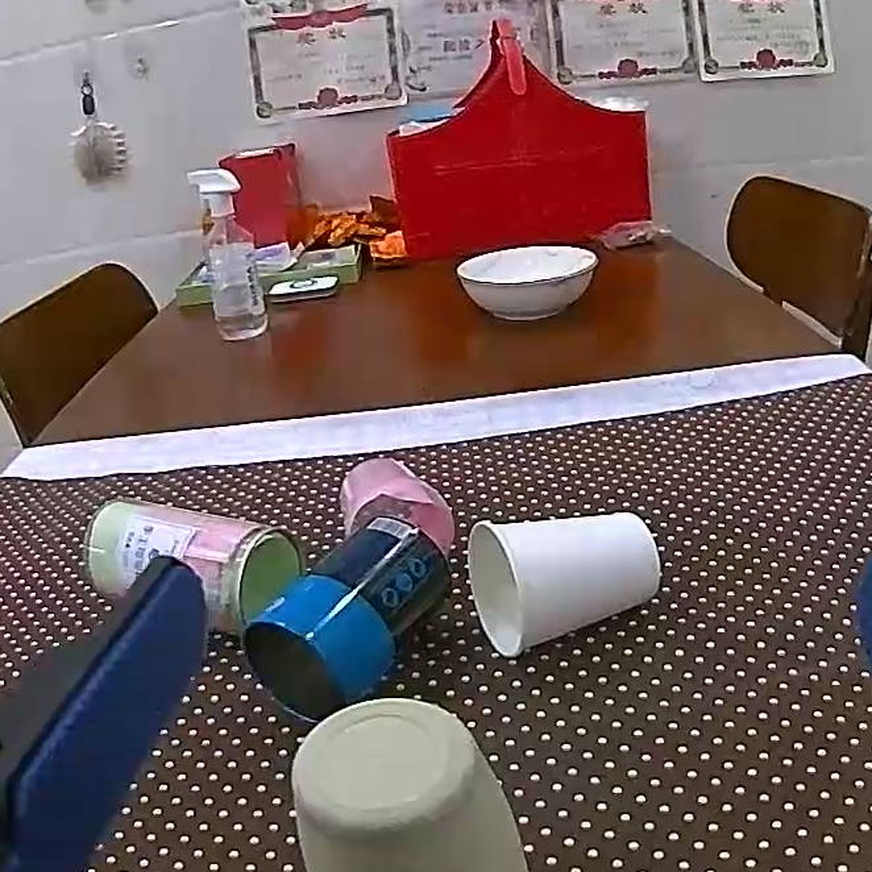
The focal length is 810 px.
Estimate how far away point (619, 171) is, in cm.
132.0
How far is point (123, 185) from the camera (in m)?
1.389
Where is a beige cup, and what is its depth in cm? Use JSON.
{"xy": [412, 850], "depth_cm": 19.9}
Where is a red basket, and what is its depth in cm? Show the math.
Position in the image: (523, 166)
Endpoints: (387, 150), (645, 118)
Span in the image = sqrt((645 - 387)^2 + (150 - 118)^2) = 260 px
True span ≈ 42.3 cm
Distance = focal length * true span / span in the image = 810 * 42.3 / 260 = 131.8 cm
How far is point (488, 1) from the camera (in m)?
1.397
